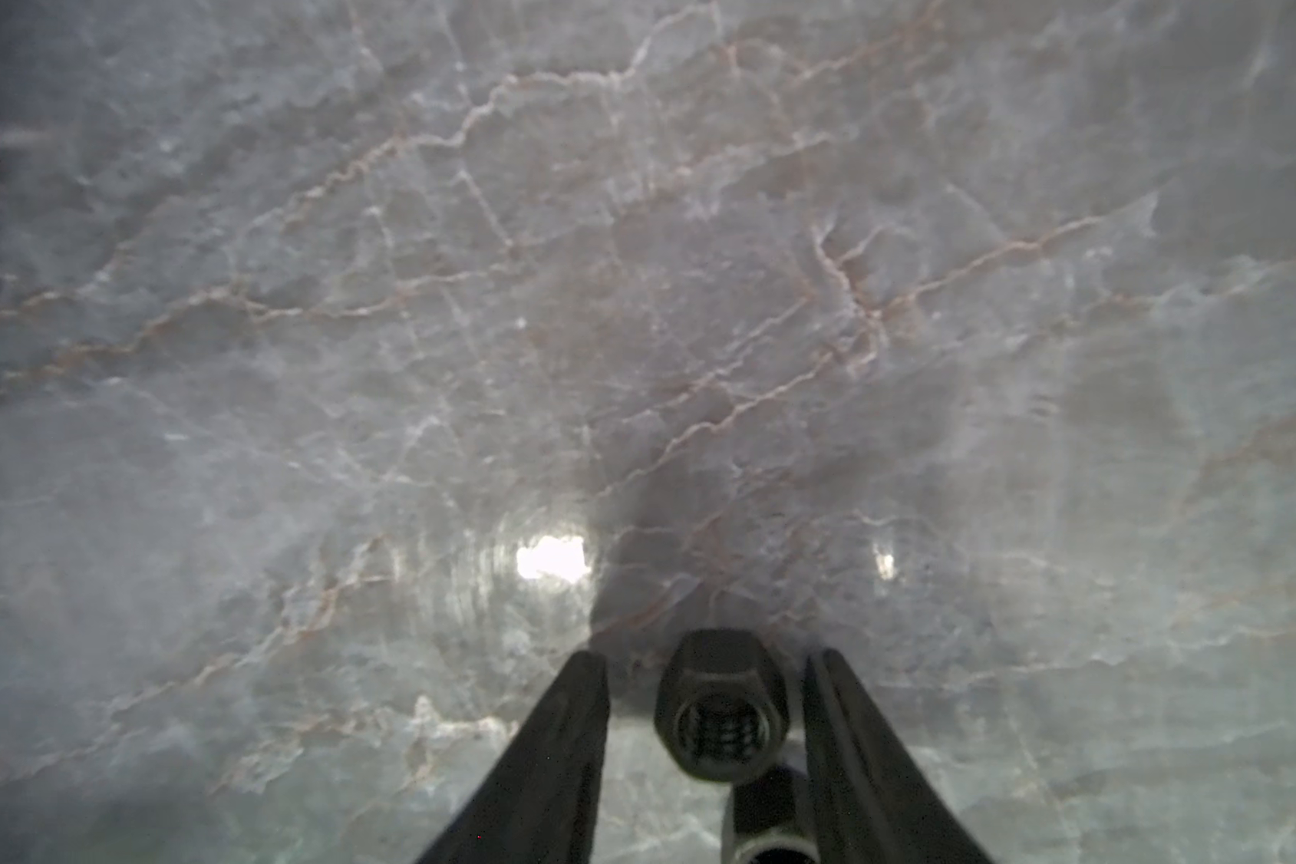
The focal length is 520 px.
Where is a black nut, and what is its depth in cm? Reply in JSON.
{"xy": [723, 689], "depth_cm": 8.1}
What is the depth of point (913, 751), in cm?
9.7
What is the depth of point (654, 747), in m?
0.100
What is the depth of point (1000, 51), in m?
0.071
